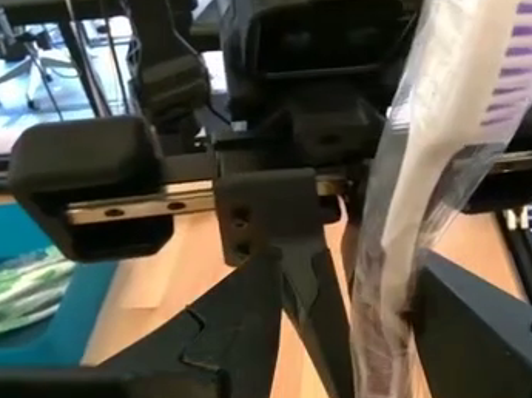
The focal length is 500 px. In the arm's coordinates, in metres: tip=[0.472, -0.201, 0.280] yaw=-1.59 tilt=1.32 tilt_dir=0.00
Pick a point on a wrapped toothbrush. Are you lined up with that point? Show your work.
Wrapped toothbrush: pixel (447, 131)
Going straight down, the gripper lands at: (349, 390)
Gap right in the image: about 0.017 m
Gap up in the image: about -0.008 m, ignoring height (the point only appears above the landing spot because of the viewpoint)
Image right, in the arm's axes = (cos(yaw), sin(yaw)) = (cos(-1.59), sin(-1.59)) = (-0.019, -1.000)
Image up, in the arm's axes = (-sin(yaw), cos(yaw)) = (1.000, -0.019)
Move = gap right * image right + gap up * image up = 0.017 * (-0.019, -1.000) + (-0.008) * (1.000, -0.019) = (-0.008, -0.017) m
Goal = tip + move = (0.472, -0.201) + (-0.008, -0.017) = (0.464, -0.218) m
Distance to move = sqrt((-0.008)^2 + (-0.017)^2) = 0.019 m
Lined up (within 0.02 m)? 0.019 < 0.02, so yes
